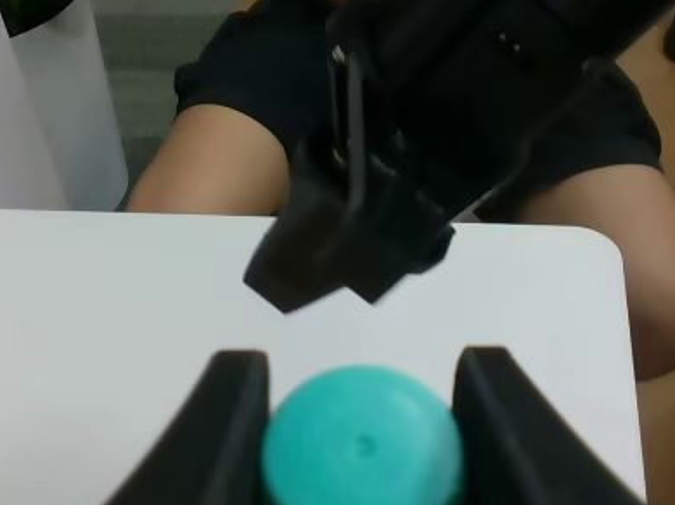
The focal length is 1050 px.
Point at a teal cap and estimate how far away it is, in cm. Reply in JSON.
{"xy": [362, 447], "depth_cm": 10.5}
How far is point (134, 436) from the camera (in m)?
0.539
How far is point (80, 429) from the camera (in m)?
0.547
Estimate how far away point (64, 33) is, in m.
1.578
